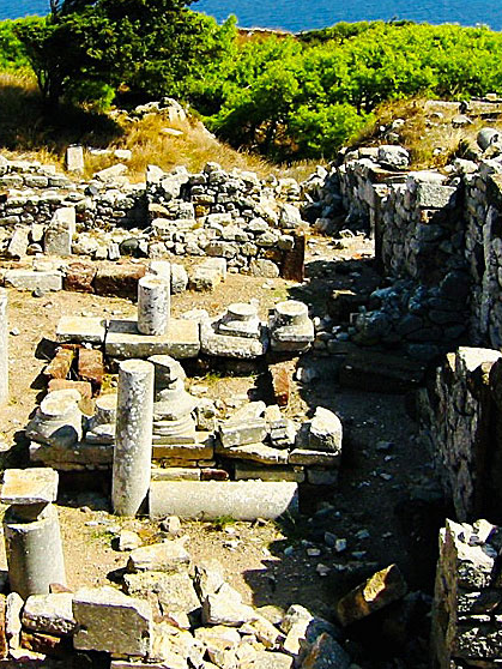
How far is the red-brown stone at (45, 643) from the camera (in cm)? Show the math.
Endpoints: (20, 640), (72, 649)
Actual size ~ 41.2 cm
Size in pixels = sqrt((72 - 20)**2 + (649 - 640)**2) = 53 px
Focal length ~ 930 px
Depth = focal length * actual size / size in pixels = 930 * 41.2 / 53 = 722.9 cm
